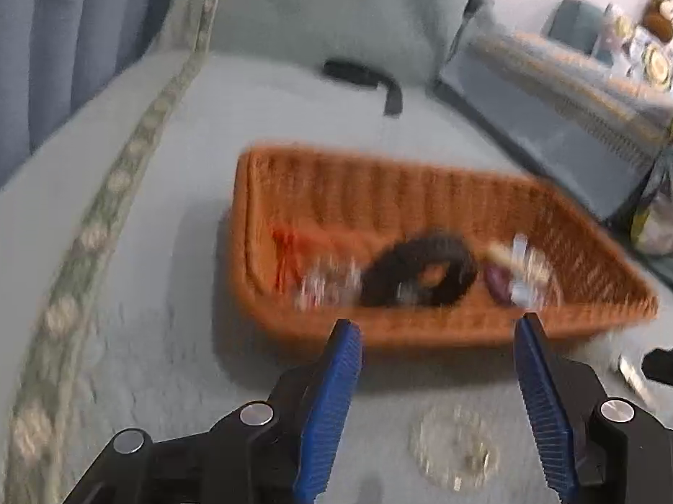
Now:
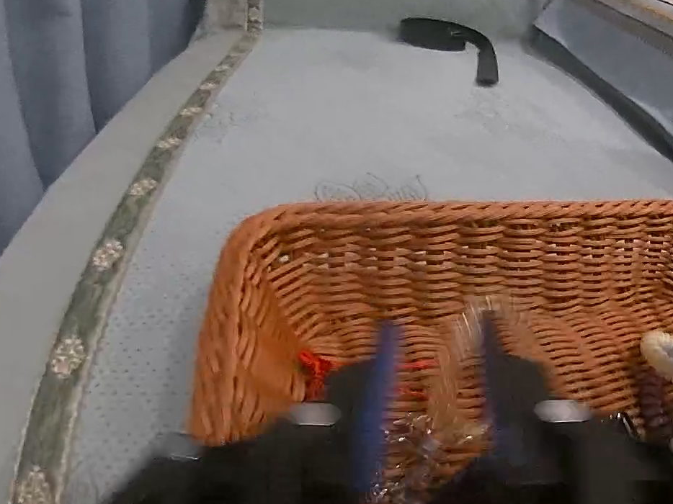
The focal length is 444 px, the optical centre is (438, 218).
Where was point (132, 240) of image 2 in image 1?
[136, 177]
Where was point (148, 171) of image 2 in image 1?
[140, 136]
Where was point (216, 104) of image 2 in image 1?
[182, 104]
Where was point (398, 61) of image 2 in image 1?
[322, 92]
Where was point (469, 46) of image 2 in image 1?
[380, 86]
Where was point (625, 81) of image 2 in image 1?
[506, 122]
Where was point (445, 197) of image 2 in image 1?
hidden
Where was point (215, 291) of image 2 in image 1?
[239, 173]
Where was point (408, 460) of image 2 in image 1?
[342, 281]
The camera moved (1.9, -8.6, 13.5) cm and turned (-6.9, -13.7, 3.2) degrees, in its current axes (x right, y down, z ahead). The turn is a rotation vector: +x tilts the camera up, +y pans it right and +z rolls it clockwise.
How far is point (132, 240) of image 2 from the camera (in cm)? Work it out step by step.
In image 1: (136, 177)
Lens distortion: too large to triangulate
Estimated depth ≈ 25.5 cm
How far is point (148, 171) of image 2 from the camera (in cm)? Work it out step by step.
In image 1: (140, 136)
Lens distortion: too large to triangulate
Estimated depth ≈ 32.7 cm
